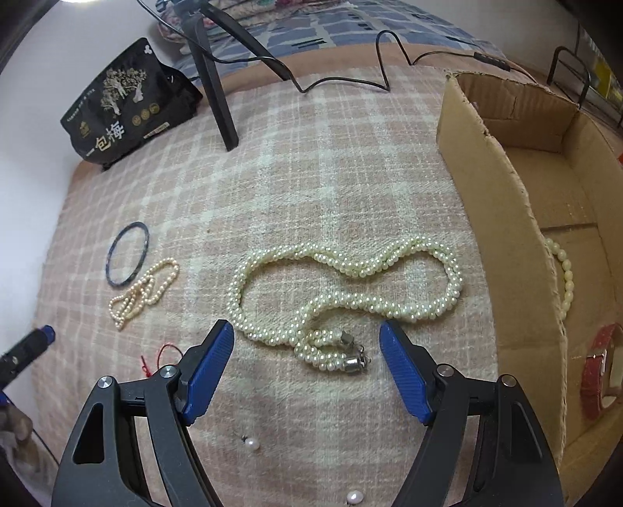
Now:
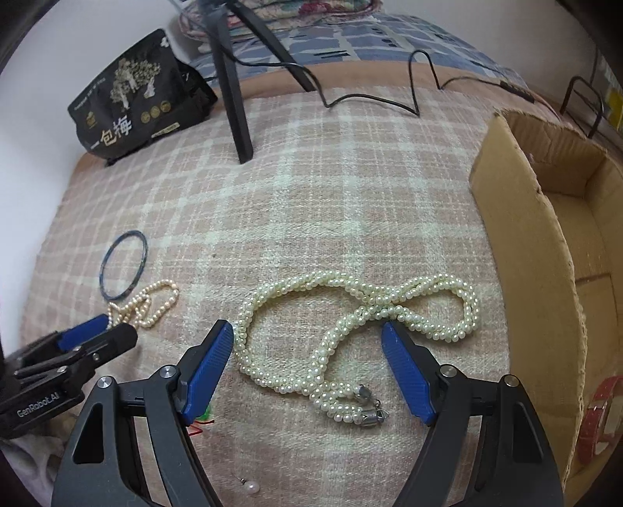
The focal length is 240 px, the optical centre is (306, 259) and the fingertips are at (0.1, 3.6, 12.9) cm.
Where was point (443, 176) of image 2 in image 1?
[412, 141]
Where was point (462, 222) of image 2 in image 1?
[431, 179]
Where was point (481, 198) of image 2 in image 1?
[447, 157]
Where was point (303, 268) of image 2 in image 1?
[285, 231]
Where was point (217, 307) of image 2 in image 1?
[213, 274]
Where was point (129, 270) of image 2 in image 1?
[133, 257]
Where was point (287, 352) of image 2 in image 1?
[275, 306]
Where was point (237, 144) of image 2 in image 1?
[223, 134]
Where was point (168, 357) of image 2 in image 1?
[172, 327]
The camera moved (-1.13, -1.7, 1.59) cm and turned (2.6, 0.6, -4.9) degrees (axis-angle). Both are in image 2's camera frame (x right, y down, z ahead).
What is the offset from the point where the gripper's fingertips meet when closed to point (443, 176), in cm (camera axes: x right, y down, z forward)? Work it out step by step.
In image 1: (412, 141)
Lens distortion: too large to triangulate
Depth by eye ≈ 14.6 cm
Right of the camera ≈ 9.9 cm
Down from the camera ≈ -6.0 cm
Offset = (right, down, depth) − fingertips = (9.9, -6.0, 14.6) − (0.1, 3.6, 12.9) = (9.8, -9.6, 1.7) cm
Would closing now pinch that exact spot? no
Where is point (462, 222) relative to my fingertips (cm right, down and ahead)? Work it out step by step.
In image 1: (431, 179)
Lens distortion: too large to triangulate
Depth by eye ≈ 12.8 cm
Right of the camera ≈ 9.9 cm
Down from the camera ≈ -2.3 cm
Offset = (right, down, depth) − fingertips = (9.9, -2.3, 12.8) − (0.1, 3.6, 12.9) = (9.8, -5.9, -0.1) cm
Would closing now pinch that exact spot? no
